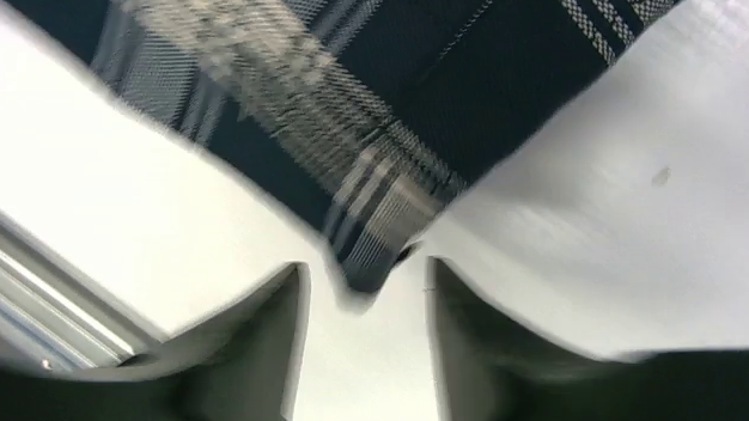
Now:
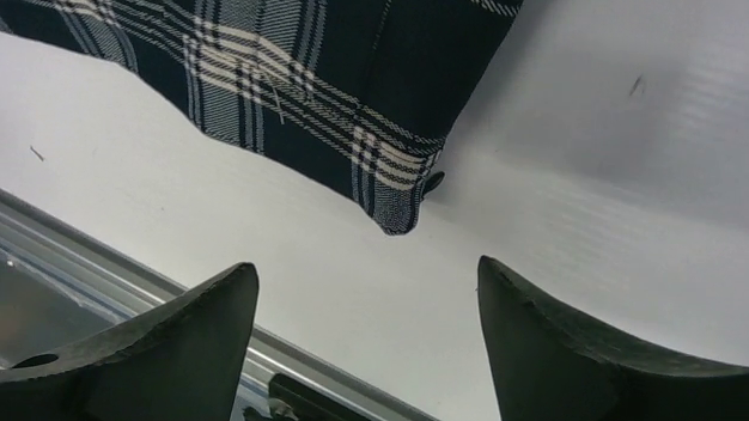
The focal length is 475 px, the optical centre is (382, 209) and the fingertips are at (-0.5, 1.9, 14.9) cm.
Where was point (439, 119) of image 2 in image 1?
[480, 160]
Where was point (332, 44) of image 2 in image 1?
[381, 28]
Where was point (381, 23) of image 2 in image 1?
[468, 21]
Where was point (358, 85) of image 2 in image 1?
[399, 90]
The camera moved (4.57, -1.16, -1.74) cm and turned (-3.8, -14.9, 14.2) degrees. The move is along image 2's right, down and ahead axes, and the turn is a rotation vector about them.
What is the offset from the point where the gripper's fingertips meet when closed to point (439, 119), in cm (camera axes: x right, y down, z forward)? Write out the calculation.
In image 1: (480, 160)
Lens distortion: small
With the camera's turn undone = (480, 160) rotated by (3.8, 14.9, -14.2) degrees = (599, 81)
Disparity in x = 599 − 439 = 160 px
Pixels from centre = 599 − 382 = 217 px
Depth = (focal length × move right − pixels from centre × move ahead) / disparity = (475 × 4.57 − 217 × (-1.74)) / 160 = (2170.75 − (-377.58)) / 160 = 2548.33 / 160 = 15.9 cm
Right of the camera = (x − centre x) × depth / focal length = (439 − 382) × 15.9 / 475 = 1.9 cm
Down from the camera = (y − centre y) × depth / focal length = (119 − 209) × 15.9 / 475 = -3.0 cm
From the fingertips = (right, down, depth) − fingertips = (1.9, -3.0, 15.9) − (-0.5, 1.9, 14.9) = (2.4, -4.9, 1.0) cm
Would the fingertips close on that exact spot? no
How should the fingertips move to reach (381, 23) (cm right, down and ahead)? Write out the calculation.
In image 1: (468, 21)
Lens distortion: small
With the camera's turn undone = (468, 21) rotated by (3.8, 14.9, -14.2) degrees = (548, -65)
Disparity in x = 548 − 381 = 167 px
Pixels from centre = 548 − 382 = 166 px
Depth = (focal length × move right − pixels from centre × move ahead) / disparity = (475 × 4.57 − 166 × (-1.74)) / 167 = (2170.75 − (-288.84)) / 167 = 2459.59 / 167 = 14.7 cm
Right of the camera = (x − centre x) × depth / focal length = (381 − 382) × 14.7 / 475 = 0.0 cm
Down from the camera = (y − centre y) × depth / focal length = (23 − 209) × 14.7 / 475 = -5.8 cm
From the fingertips = (right, down, depth) − fingertips = (0.0, -5.8, 14.7) − (-0.5, 1.9, 14.9) = (0.5, -7.7, -0.2) cm
Would the fingertips close on that exact spot? no
